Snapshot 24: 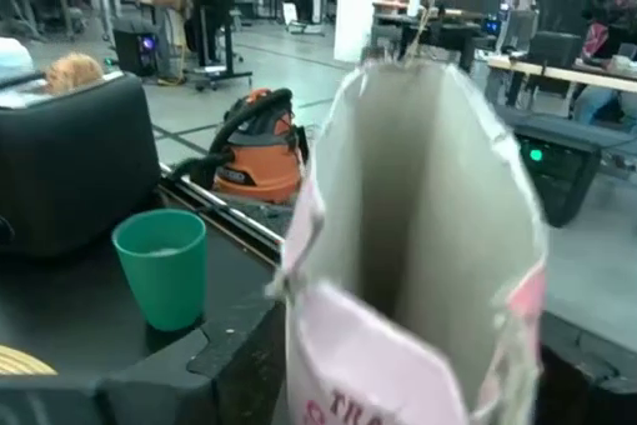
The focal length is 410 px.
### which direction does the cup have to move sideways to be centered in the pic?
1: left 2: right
2

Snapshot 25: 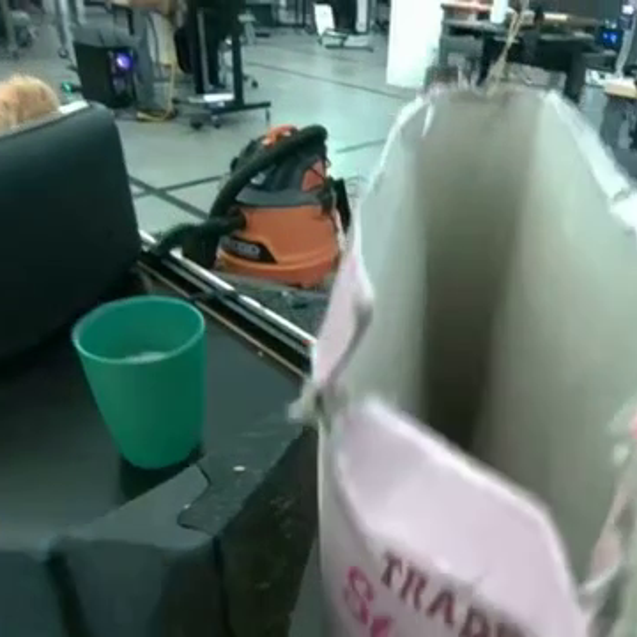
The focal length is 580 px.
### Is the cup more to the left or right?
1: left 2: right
1

